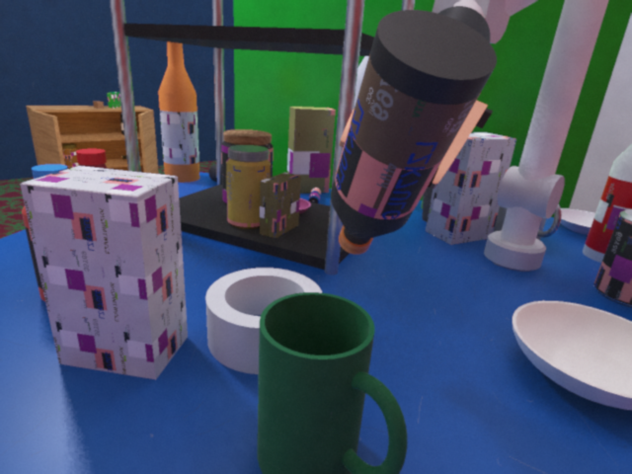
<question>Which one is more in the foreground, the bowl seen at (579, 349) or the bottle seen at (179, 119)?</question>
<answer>The bowl.</answer>
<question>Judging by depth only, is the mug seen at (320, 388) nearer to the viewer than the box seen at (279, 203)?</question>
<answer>Yep.</answer>
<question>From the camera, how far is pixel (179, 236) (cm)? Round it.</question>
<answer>35 cm.</answer>
